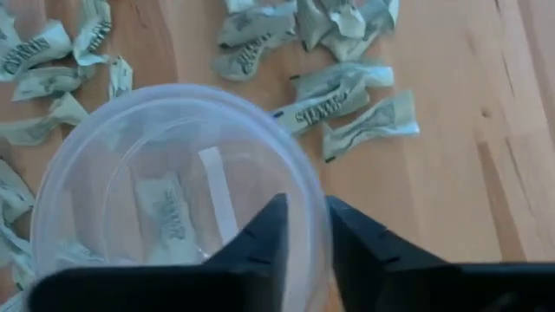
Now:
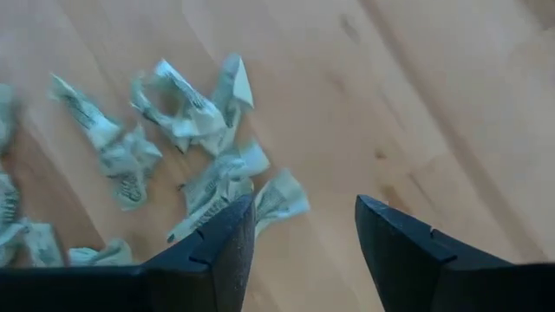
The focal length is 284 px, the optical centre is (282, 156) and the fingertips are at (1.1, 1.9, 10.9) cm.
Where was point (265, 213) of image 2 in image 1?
[374, 126]
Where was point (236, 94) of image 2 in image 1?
[390, 10]
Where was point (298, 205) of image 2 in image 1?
[407, 127]
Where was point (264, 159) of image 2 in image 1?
[391, 75]
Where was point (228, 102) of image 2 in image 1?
[375, 17]
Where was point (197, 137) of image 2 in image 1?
[336, 34]
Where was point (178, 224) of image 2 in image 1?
[287, 105]
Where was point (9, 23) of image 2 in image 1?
out of view
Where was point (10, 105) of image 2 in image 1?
out of view
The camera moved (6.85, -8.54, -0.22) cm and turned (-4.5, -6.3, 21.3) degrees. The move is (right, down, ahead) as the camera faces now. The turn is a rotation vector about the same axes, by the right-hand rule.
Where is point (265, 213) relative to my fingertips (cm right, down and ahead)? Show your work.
In image 1: (374, 126)
Lens distortion: small
Without the rotation = (374, 126) rotated by (4.5, 6.3, -21.3) degrees = (388, 63)
Parallax in y = 63 - 213 = -150 px
Pixels from centre = 63 - 156 = -93 px
Depth = (focal length * move down - pixels from centre * move ahead) / parallax = (284 * (-8.54) - (-93) * (-0.22)) / (-150) = (-2425.36 - 20.46) / (-150) = -2445.82 / (-150) = 16.3 cm
Right of the camera = (x - centre x) * depth / focal length = (265 - 282) * 16.3 / 284 = -1.0 cm
Down from the camera = (y - centre y) * depth / focal length = (213 - 156) * 16.3 / 284 = 3.3 cm
From the fingertips = (right, down, depth) - fingertips = (-1.0, 3.3, 16.3) - (1.1, 1.9, 10.9) = (-2.1, 1.4, 5.4) cm
Between the fingers? no
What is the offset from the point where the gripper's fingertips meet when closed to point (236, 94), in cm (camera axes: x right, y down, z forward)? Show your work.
In image 1: (390, 10)
Lens distortion: small
Without the rotation = (390, 10) rotated by (4.5, 6.3, -21.3) degrees = (362, -64)
Parallax in y = -64 - 94 = -158 px
Pixels from centre = -64 - 156 = -220 px
Depth = (focal length * move down - pixels from centre * move ahead) / parallax = (284 * (-8.54) - (-220) * (-0.22)) / (-158) = (-2425.36 - 48.4) / (-158) = -2473.76 / (-158) = 15.7 cm
Right of the camera = (x - centre x) * depth / focal length = (236 - 282) * 15.7 / 284 = -2.5 cm
Down from the camera = (y - centre y) * depth / focal length = (94 - 156) * 15.7 / 284 = -3.4 cm
From the fingertips = (right, down, depth) - fingertips = (-2.5, -3.4, 15.7) - (1.1, 1.9, 10.9) = (-3.6, -5.3, 4.8) cm
Between the fingers? no
